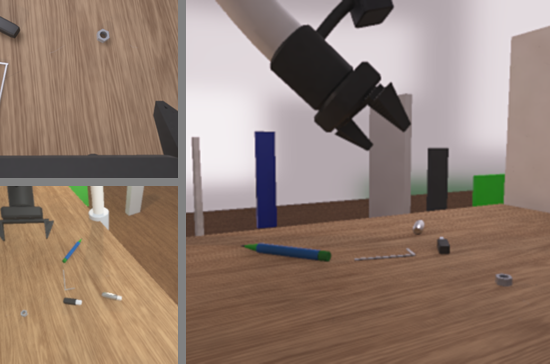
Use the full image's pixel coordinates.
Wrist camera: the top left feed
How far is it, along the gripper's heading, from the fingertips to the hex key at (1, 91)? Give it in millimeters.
121 mm.
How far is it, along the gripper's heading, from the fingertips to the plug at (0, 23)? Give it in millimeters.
173 mm.
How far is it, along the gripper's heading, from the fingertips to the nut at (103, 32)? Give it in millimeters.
201 mm.
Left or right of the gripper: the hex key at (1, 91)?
Left.
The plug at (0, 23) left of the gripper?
Yes.
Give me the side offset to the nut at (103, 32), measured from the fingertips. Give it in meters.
Right: 0.032 m.
